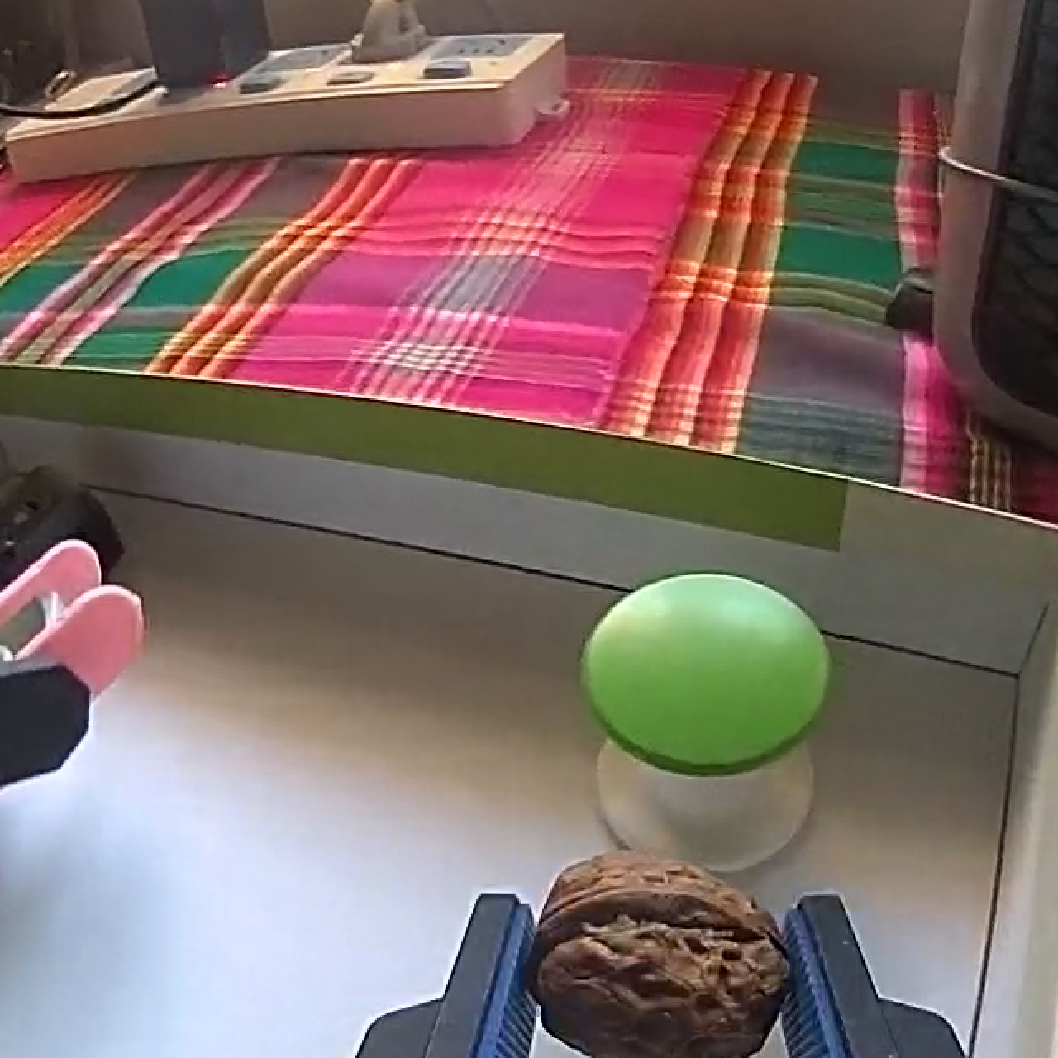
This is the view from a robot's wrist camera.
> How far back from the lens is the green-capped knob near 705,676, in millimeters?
around 133mm
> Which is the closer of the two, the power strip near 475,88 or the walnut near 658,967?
the walnut
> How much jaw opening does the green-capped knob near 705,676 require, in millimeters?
around 32mm
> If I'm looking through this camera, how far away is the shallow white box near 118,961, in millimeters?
around 139mm
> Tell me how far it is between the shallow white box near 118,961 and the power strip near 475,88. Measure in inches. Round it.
around 12in
